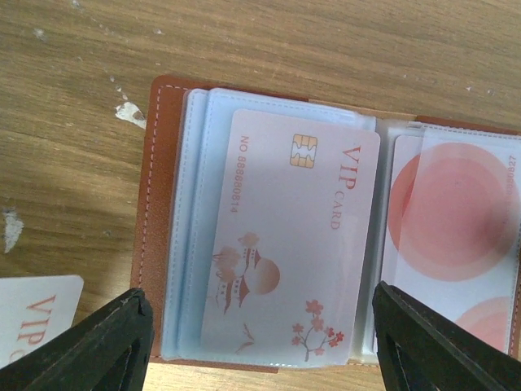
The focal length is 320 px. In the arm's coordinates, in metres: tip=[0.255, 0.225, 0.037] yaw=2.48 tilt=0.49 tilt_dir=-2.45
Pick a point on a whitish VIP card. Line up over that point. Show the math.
Whitish VIP card: at (299, 181)
Spot straight below the gripper: (259, 294)
Error right in the image ≈ 0.013 m
Error up in the image ≈ 0.038 m
Image right, in the arm's axes = (cos(yaw), sin(yaw)) = (cos(2.48), sin(2.48)) = (-0.789, 0.614)
Image up, in the arm's axes = (-sin(yaw), cos(yaw)) = (-0.614, -0.789)
Move = error right × image right + error up × image up = 0.013 × (-0.789, 0.614) + 0.038 × (-0.614, -0.789) = (-0.034, -0.022) m
Target = tip + move = (0.255, 0.225) + (-0.034, -0.022) = (0.221, 0.203) m
Distance to move = √((-0.034)² + (-0.022)²) = 0.040 m
Already lined up (within 0.02 m)? 0.040 ≥ 0.02, so no
